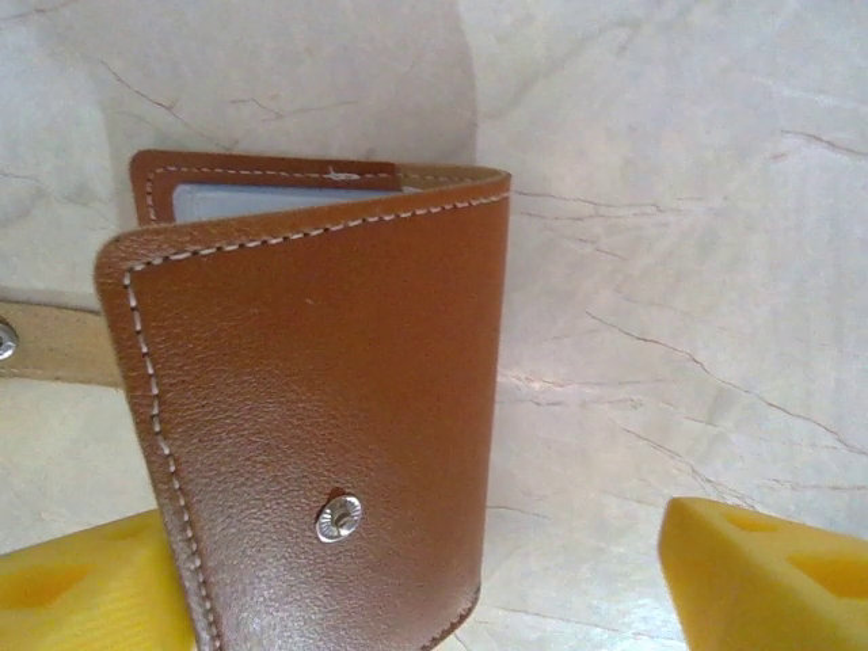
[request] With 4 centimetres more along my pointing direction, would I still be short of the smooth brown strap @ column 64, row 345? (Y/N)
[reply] Y
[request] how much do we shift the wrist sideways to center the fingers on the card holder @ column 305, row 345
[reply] left: 1.8 centimetres
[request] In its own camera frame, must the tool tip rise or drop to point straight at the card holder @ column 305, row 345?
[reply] up
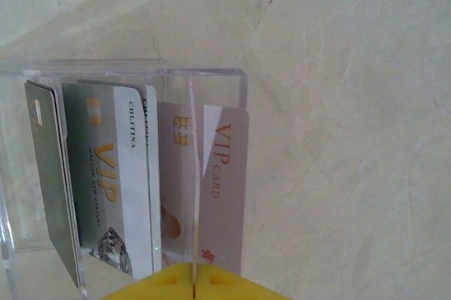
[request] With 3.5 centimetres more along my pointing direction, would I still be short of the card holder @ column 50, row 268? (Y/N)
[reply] Y
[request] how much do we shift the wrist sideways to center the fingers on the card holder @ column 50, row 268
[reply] left: 8.5 centimetres
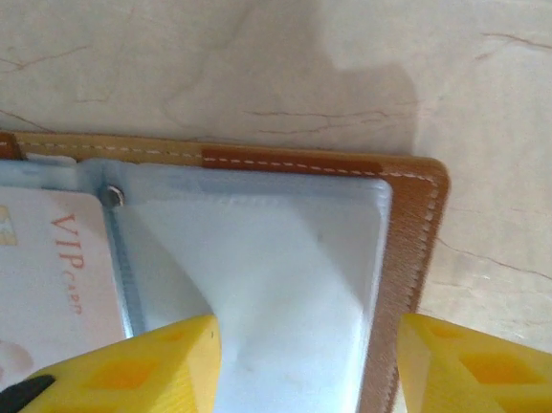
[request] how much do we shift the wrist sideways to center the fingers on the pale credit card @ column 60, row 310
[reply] left: 6.6 centimetres
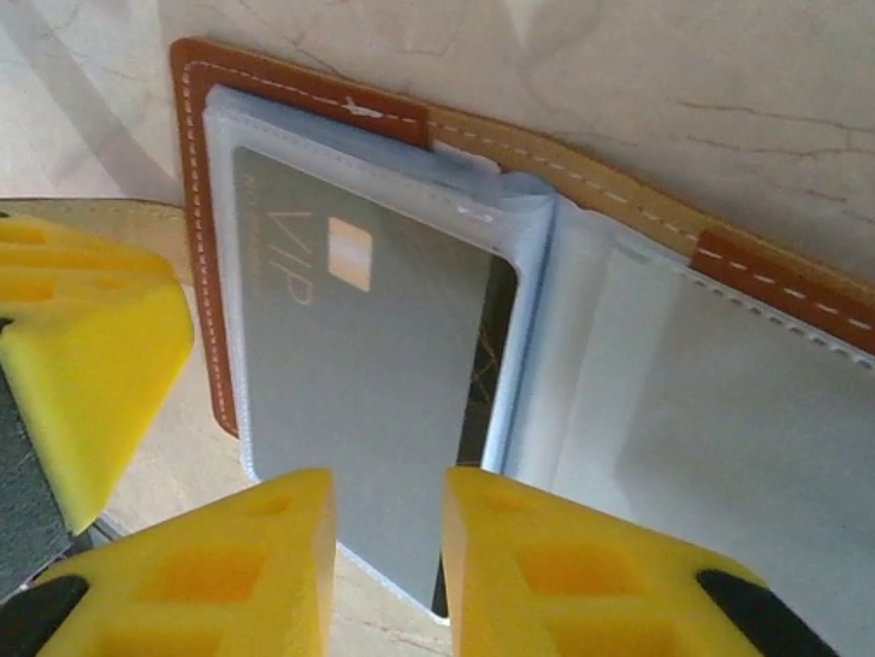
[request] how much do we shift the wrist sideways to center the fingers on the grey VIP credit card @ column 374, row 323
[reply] left: 0.2 centimetres
